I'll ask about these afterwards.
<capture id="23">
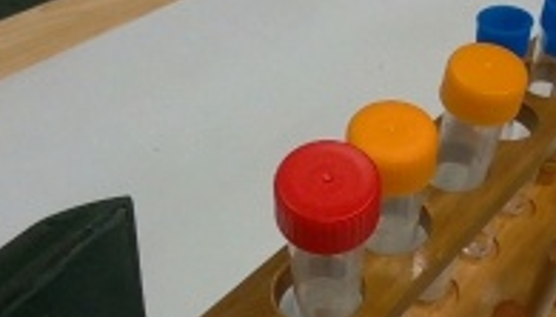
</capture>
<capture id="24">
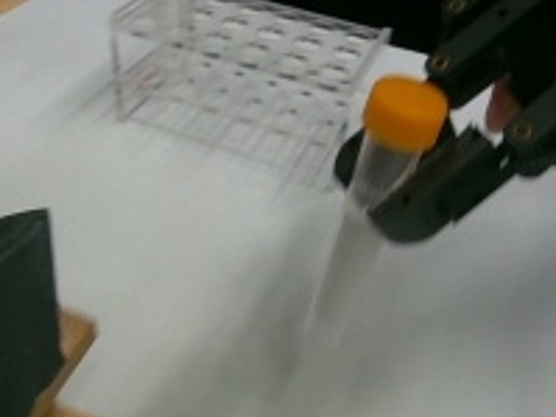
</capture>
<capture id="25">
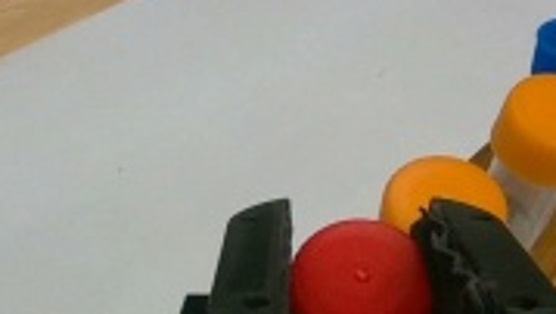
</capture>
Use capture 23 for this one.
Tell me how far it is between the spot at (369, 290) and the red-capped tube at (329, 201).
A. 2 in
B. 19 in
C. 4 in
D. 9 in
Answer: A. 2 in
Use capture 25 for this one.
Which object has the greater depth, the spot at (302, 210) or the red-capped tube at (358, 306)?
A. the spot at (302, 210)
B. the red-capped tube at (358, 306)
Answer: A. the spot at (302, 210)
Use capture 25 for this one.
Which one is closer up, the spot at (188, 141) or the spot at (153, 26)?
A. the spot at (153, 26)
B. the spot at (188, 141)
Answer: B. the spot at (188, 141)
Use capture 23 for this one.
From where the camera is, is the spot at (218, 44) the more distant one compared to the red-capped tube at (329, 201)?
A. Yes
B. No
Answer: A. Yes
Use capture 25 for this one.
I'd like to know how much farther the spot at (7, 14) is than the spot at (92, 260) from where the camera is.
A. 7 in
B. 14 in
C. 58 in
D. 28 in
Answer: A. 7 in
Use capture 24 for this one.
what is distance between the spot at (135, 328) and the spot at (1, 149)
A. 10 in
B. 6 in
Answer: B. 6 in
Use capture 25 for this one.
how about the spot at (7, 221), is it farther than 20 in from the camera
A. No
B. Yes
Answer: A. No
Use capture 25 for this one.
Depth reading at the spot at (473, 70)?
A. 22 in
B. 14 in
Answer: B. 14 in
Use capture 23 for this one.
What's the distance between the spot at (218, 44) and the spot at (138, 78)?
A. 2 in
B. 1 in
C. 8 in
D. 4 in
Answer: A. 2 in
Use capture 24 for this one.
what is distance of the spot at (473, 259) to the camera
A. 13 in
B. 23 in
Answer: A. 13 in
